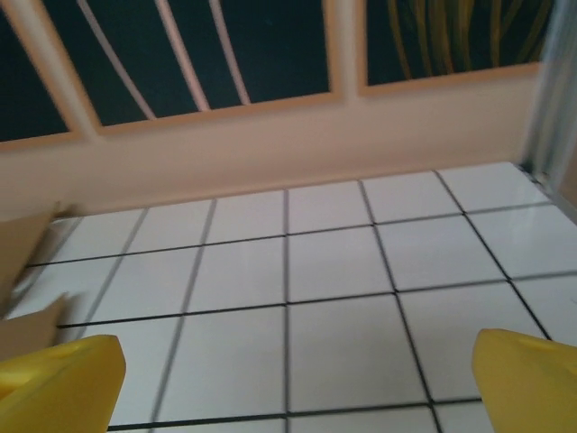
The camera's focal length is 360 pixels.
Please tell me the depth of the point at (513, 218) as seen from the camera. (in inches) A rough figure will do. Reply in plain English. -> Along the camera's viewing axis, the point at (513, 218) is 15 in out.
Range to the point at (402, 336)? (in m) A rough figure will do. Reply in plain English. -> The point at (402, 336) appears at a camera distance of 0.29 m.
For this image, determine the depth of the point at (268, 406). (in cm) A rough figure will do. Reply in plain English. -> In this image, the depth of the point at (268, 406) is roughly 26 cm.
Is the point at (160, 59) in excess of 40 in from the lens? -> no
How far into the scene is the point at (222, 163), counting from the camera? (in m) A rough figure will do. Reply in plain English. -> Relative to the camera, the point at (222, 163) sits at a depth of 0.50 m.
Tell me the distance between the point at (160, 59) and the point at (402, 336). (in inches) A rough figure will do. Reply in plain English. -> distance from the point at (160, 59) to the point at (402, 336) is roughly 16 in
